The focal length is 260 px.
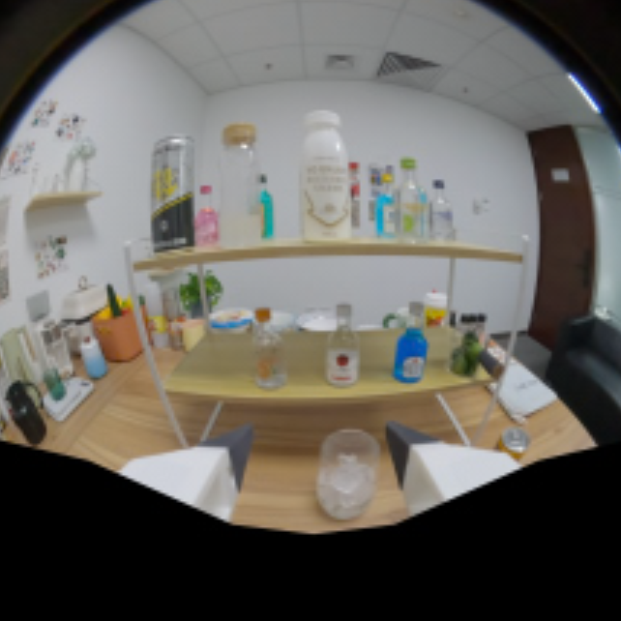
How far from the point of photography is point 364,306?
2.153m

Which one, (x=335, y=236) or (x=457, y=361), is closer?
(x=335, y=236)

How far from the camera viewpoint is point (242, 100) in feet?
5.260

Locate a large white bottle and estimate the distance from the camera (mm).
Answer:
[326, 178], 220 mm

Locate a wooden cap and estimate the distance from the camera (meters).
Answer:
(239, 134), 0.214 meters

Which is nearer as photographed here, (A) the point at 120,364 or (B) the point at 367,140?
(A) the point at 120,364

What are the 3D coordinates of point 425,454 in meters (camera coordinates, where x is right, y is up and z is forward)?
(0.047, -0.059, 0.084)

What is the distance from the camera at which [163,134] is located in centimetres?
115.3

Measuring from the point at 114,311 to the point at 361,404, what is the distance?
28.18 inches

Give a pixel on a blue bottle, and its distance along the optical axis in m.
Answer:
(410,355), 0.280 m

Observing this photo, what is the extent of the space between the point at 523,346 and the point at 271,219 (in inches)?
114.71

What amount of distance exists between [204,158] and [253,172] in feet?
6.999

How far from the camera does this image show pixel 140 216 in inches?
44.54

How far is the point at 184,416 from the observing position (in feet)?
1.470

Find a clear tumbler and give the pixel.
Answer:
[349, 477]

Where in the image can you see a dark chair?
(590, 364)

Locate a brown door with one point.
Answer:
(558, 219)

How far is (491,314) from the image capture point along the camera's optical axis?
2172mm

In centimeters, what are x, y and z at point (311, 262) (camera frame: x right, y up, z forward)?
(1.1, 39.1, 204.9)

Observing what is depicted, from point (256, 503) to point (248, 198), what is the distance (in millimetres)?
388

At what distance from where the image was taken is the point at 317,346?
40.7 cm

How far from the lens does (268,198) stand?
1.122ft

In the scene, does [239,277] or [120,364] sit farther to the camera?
[239,277]
